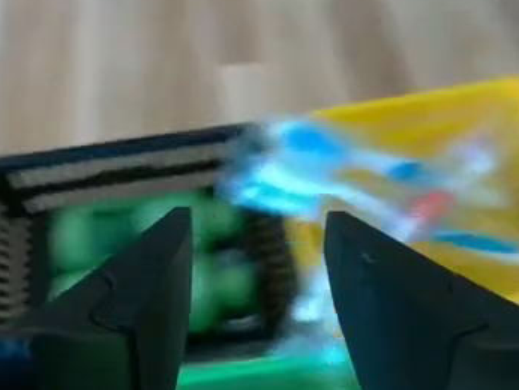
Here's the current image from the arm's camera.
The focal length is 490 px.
Prompt: Measure how far the black basket located at (x=30, y=183) is from the gripper's fingertips.
a. 0.19 meters
b. 0.40 meters
Response: a

